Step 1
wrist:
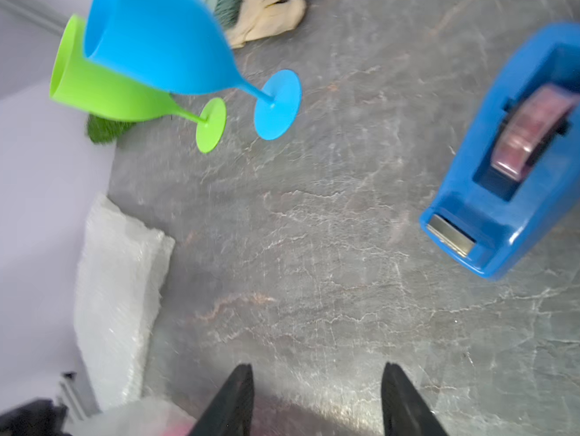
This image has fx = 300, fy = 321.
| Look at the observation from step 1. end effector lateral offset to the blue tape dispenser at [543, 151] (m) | right: 0.104 |
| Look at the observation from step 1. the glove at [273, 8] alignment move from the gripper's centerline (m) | left: 0.052; up: 0.135 |
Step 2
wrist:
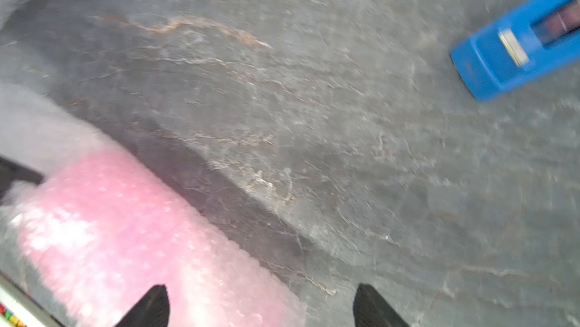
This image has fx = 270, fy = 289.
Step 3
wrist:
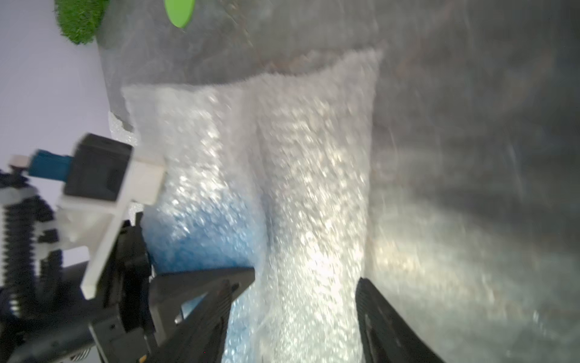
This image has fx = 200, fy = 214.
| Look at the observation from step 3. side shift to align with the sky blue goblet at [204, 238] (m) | left: 0.066 |
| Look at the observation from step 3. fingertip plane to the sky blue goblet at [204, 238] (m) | 0.053 |
